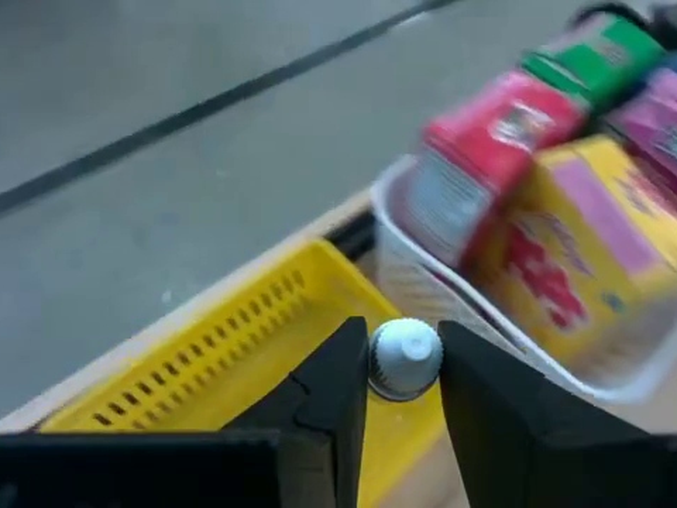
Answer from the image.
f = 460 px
- Work out whether the white cap at (402, 357) or point (631, 174) is the more distant one. Answer in a sentence.
- Looking at the white cap at (402, 357) and point (631, 174), the one further back is point (631, 174).
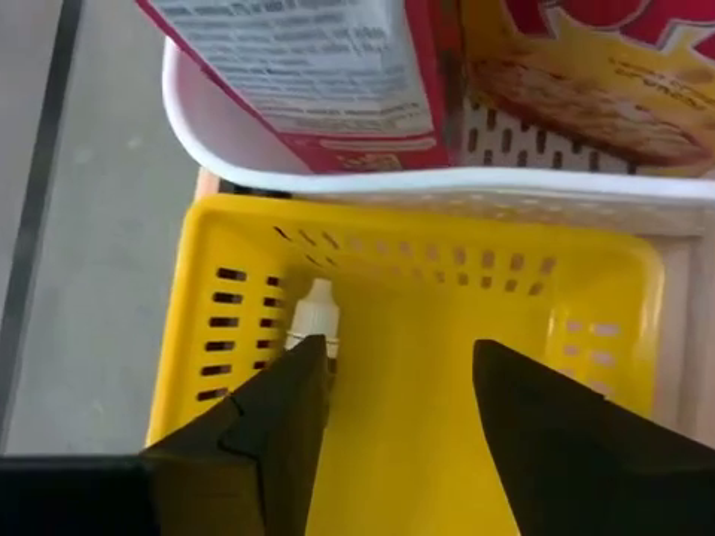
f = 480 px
- Work out whether the small white-capped bottle at (313, 316) or point (40, 267) is the more distant one. Answer in a sentence.
- Looking at the small white-capped bottle at (313, 316) and point (40, 267), the one further back is point (40, 267).
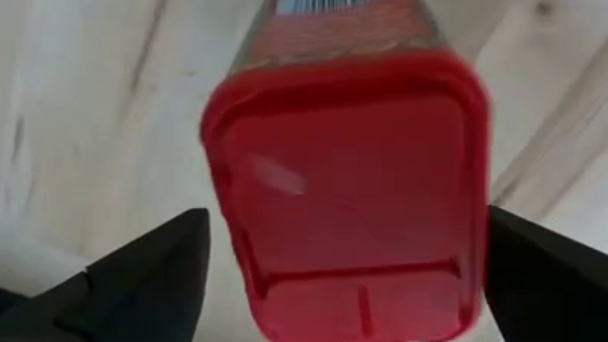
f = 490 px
- Work out whether point (38, 306) or point (243, 301) is the more distant one. Answer in a sentence.
- Looking at point (38, 306) and point (243, 301), the one further back is point (243, 301).
